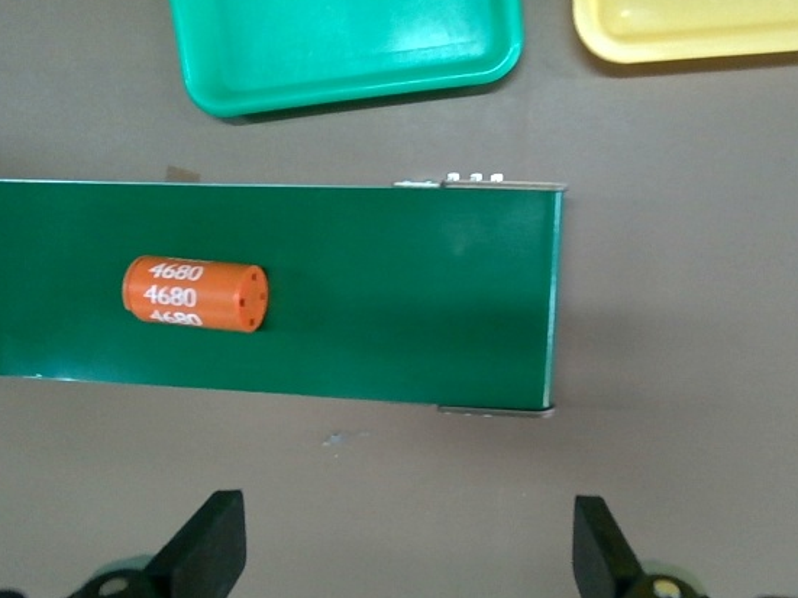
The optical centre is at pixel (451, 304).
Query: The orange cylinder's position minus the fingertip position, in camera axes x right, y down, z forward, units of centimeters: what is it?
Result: -17.9, -7.0, 20.6
